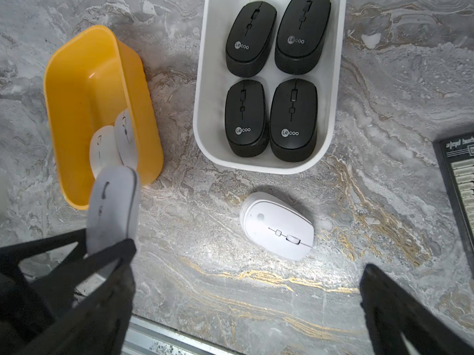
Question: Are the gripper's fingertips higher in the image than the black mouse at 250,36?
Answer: no

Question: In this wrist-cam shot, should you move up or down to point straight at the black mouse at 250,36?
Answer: up

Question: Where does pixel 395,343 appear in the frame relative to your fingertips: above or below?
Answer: below

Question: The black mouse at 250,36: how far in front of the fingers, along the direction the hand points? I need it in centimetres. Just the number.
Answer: 26.5

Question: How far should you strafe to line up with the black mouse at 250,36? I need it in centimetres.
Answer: 0.3 left

